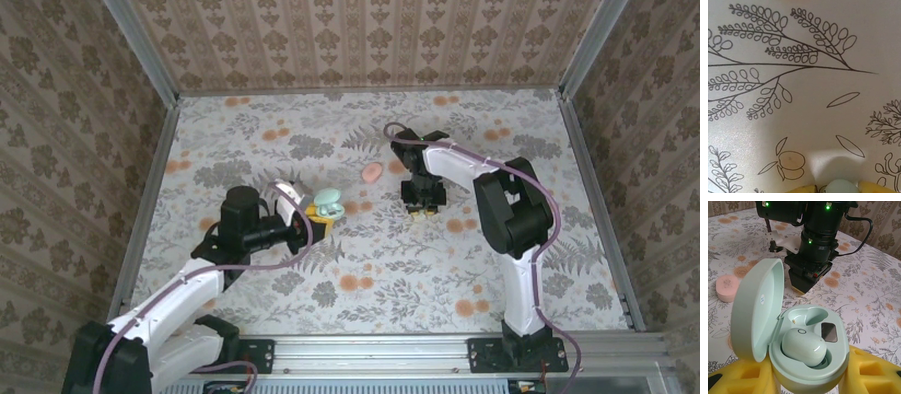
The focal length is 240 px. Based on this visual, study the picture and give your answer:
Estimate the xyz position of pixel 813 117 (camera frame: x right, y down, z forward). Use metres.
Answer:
(0.003, 0.007, 0.077)

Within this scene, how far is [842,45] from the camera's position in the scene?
0.07m

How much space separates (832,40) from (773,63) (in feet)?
0.06

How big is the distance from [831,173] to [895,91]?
0.04 meters

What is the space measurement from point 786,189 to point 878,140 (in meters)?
0.04

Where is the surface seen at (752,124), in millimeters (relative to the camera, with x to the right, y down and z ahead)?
(-17, 9, 79)

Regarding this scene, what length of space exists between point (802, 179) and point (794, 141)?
0.059ft

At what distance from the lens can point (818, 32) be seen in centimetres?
6.6

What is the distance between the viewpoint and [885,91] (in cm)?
7.2

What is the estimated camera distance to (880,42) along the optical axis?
6.6 centimetres

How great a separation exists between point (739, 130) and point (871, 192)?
50 millimetres

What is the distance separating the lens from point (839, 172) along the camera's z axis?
86 mm

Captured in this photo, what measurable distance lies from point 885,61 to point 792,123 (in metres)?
0.04

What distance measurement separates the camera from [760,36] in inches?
2.66

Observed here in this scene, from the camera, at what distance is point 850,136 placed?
8.0 cm

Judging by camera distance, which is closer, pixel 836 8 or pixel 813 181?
pixel 836 8

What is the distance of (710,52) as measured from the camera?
70 mm

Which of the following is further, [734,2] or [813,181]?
[813,181]

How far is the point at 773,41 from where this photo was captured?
0.07 meters

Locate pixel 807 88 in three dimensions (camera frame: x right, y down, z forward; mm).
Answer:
(1, -2, 73)
